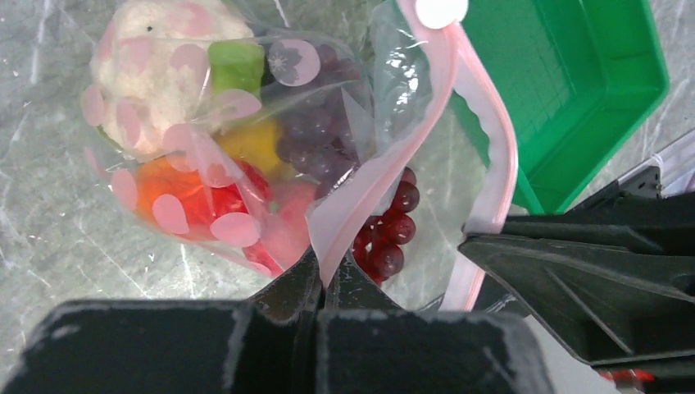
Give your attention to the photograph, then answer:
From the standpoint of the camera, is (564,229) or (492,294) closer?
(564,229)

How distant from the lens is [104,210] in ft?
0.936

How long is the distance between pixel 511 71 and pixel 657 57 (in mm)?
171

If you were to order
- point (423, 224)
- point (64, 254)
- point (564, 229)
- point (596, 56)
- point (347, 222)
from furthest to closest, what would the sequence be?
point (596, 56) > point (423, 224) > point (64, 254) > point (564, 229) > point (347, 222)

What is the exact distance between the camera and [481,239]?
16.0cm

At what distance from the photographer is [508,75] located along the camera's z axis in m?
0.407

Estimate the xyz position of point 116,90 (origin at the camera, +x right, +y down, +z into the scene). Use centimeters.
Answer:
(-13.7, -6.5, 20.9)

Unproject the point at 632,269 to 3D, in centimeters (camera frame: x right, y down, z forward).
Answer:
(10.7, 2.6, 13.1)

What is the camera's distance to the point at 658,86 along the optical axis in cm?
42.4

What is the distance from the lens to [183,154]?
0.650ft

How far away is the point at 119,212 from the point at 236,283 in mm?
119

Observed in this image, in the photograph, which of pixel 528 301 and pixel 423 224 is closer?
pixel 528 301

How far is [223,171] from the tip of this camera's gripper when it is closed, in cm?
8.2

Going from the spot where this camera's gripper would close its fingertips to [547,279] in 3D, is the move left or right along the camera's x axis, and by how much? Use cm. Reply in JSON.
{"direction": "right", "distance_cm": 9.5}

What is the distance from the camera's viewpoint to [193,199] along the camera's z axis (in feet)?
0.644

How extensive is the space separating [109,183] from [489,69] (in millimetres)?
392

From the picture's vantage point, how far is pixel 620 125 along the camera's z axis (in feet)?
1.399

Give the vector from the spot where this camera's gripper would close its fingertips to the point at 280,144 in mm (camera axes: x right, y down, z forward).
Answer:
(-31, -48, 50)

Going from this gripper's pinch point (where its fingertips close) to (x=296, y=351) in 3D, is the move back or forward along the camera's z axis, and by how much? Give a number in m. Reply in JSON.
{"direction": "back", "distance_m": 0.102}

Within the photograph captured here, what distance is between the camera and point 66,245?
28.0 centimetres

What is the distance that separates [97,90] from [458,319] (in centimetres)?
25.6

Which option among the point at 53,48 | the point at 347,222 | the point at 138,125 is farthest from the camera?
the point at 53,48

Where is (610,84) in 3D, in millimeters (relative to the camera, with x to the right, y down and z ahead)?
(349, -152, 463)

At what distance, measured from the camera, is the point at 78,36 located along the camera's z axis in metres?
0.255

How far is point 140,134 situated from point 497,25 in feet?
1.225

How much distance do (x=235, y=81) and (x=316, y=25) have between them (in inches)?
5.90

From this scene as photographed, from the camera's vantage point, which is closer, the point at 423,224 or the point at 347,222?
the point at 347,222
